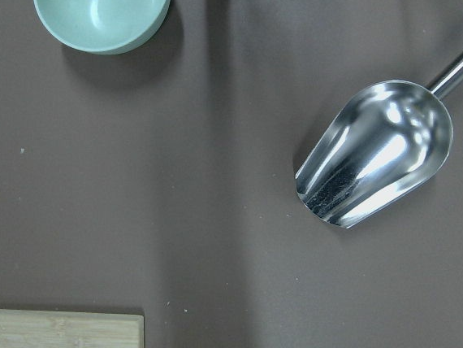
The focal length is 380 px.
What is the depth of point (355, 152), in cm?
35.1
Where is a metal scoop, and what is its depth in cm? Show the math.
Pixel: (387, 141)
Edges: (375, 84), (432, 174)
Size in pixels = √((432 - 375)² + (174 - 84)²) = 107 px
Real size ≈ 9.4 cm
Distance from the camera = focal length · real size / size in pixels = 380 · 9.4 / 107 = 33.4 cm
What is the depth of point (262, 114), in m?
0.383
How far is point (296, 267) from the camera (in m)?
0.373
